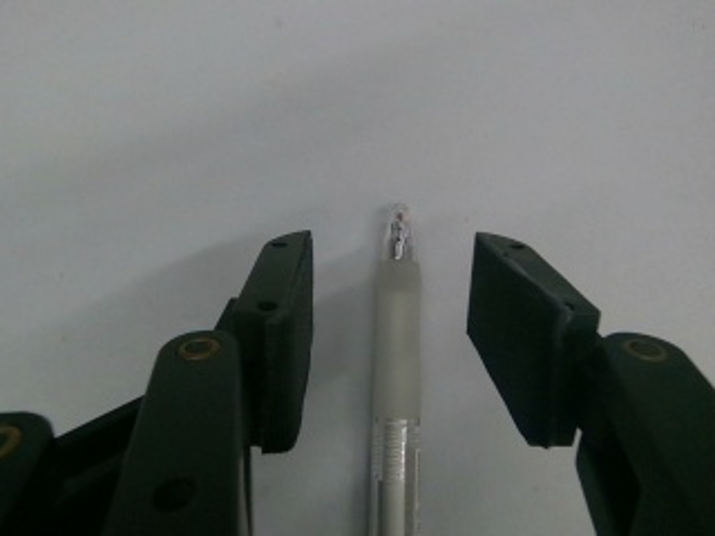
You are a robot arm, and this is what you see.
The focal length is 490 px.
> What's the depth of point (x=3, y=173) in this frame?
4.9 inches.
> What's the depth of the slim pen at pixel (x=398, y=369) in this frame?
4.9 inches.
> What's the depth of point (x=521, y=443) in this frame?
5.1 inches.
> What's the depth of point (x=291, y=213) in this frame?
5.2 inches.
